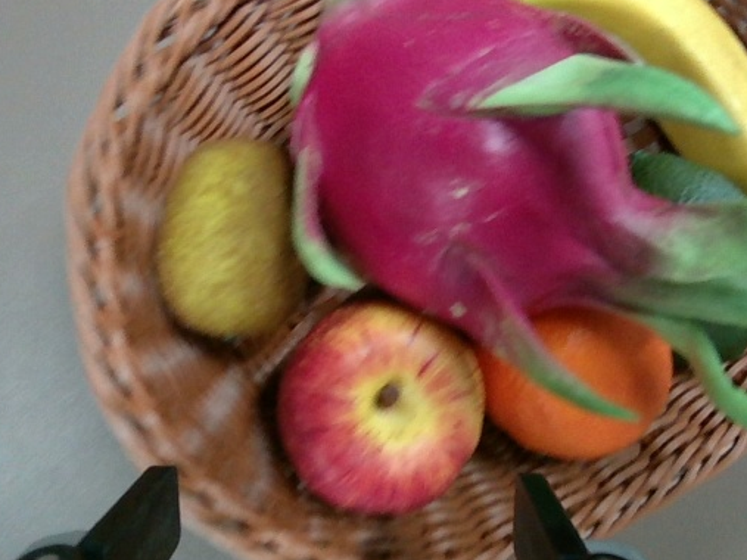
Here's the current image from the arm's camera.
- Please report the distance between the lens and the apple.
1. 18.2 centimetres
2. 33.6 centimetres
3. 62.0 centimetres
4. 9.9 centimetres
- 1. 18.2 centimetres
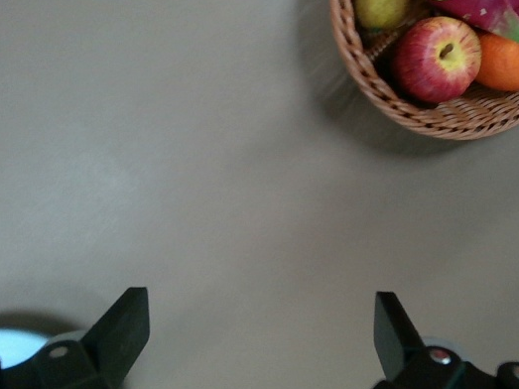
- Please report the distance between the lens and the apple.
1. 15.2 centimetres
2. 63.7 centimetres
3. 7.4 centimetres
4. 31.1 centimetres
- 4. 31.1 centimetres
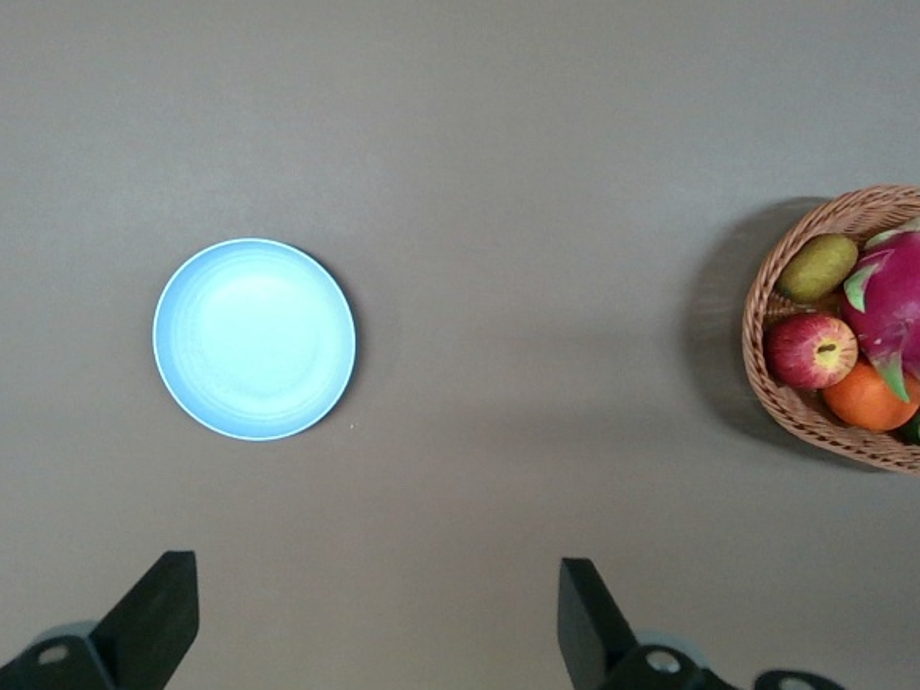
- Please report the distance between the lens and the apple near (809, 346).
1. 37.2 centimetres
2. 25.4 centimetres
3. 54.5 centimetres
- 3. 54.5 centimetres
